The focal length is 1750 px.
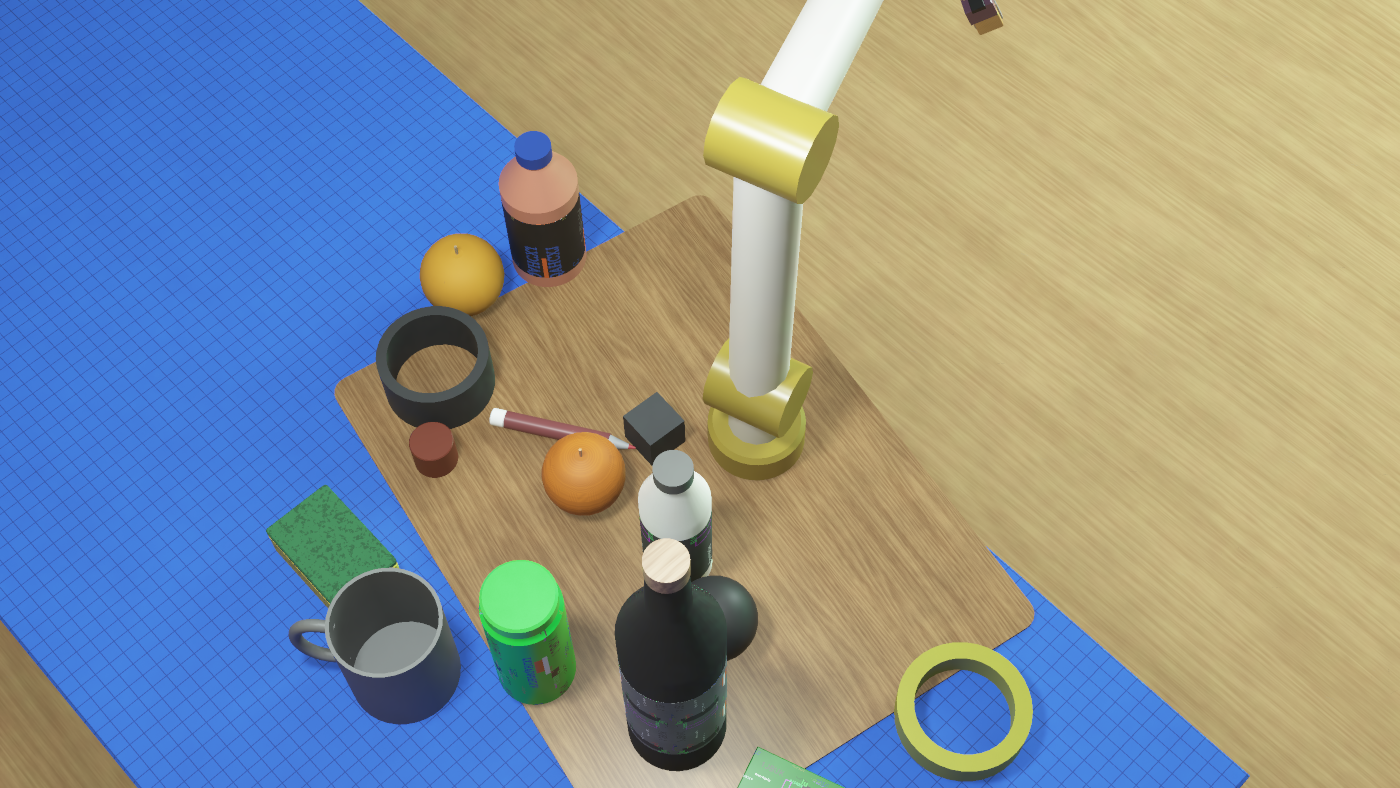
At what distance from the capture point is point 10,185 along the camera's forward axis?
1.608 metres

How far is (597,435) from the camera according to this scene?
1410 millimetres

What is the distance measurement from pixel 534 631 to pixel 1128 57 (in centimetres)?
196.0

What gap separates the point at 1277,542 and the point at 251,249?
4.969ft

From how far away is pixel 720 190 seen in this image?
8.983 feet

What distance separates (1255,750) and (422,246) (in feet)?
4.410

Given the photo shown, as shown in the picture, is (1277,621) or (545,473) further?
(1277,621)

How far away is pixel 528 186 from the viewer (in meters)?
1.436

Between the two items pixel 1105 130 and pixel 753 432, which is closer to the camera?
pixel 753 432

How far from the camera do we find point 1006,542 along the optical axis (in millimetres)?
2433

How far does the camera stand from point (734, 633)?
4.333ft

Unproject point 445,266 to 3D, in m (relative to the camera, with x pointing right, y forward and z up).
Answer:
(-0.214, 1.477, 0.107)

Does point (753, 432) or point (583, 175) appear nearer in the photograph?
point (753, 432)

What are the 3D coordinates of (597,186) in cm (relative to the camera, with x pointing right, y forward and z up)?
(-16.1, 274.5, 32.5)

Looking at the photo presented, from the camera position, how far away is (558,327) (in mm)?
1522

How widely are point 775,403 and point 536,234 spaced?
0.270 metres

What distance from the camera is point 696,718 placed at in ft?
4.042
